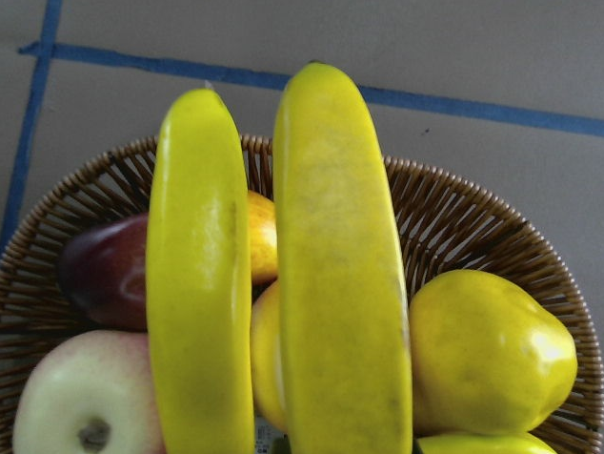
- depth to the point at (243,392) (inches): 6.6
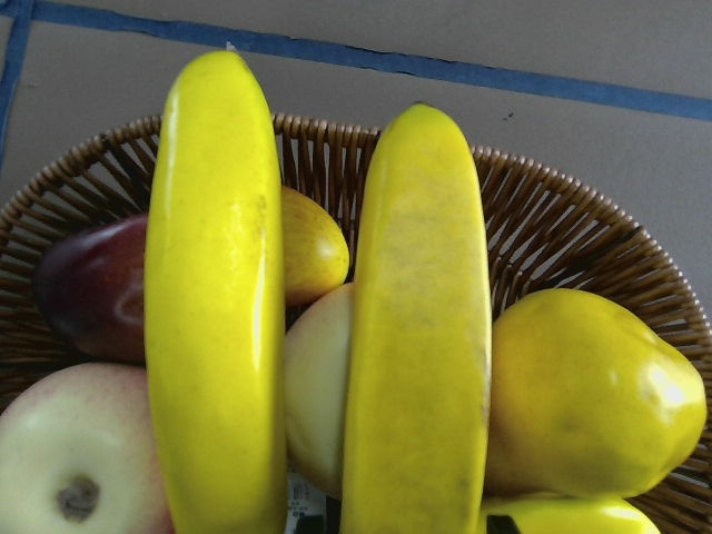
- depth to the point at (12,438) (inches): 6.7
